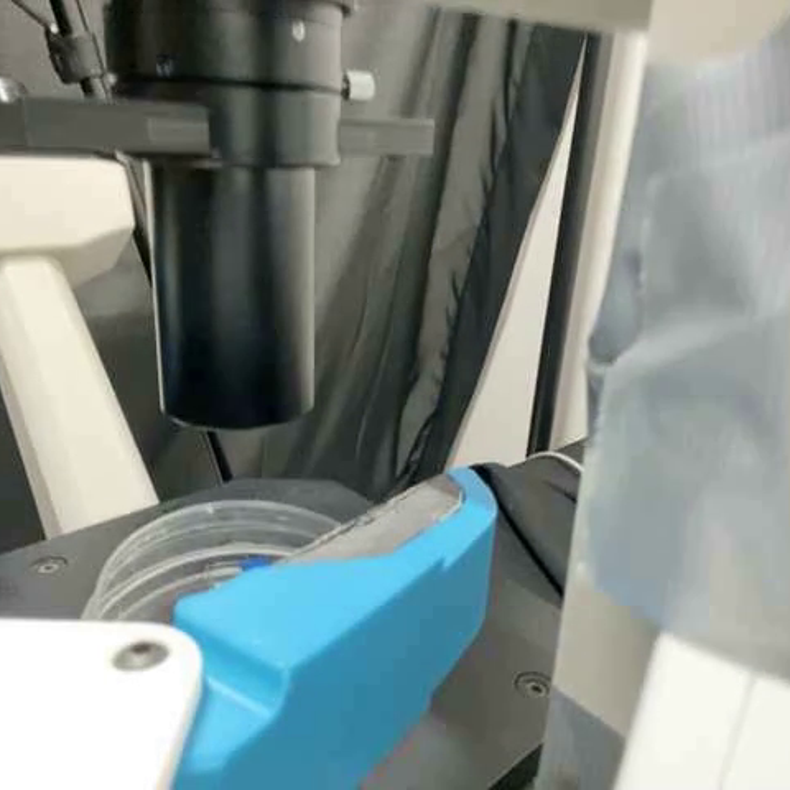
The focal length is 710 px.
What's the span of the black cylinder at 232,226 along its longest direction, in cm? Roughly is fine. The length of the black cylinder at 232,226 is about 7 centimeters.
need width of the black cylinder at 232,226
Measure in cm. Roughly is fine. The black cylinder at 232,226 has a width of 4 centimeters.
